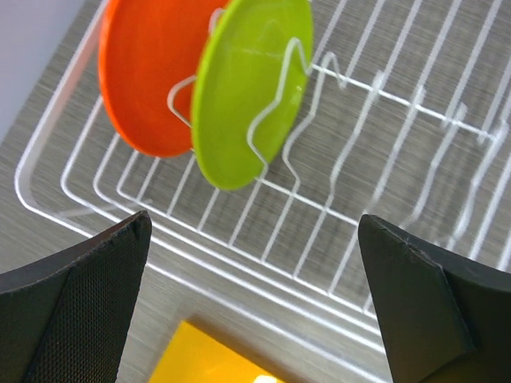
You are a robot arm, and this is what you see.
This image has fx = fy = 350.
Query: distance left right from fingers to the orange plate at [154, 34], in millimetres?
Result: 65 mm left
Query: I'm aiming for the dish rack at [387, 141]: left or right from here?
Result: right
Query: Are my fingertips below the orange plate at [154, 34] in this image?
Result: yes
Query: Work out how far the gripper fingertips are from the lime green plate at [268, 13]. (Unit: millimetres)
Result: 139 mm
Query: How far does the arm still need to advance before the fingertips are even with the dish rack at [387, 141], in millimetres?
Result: 142 mm
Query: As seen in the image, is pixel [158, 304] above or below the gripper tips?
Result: below
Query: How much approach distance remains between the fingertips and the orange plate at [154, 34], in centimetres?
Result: 12.7 cm
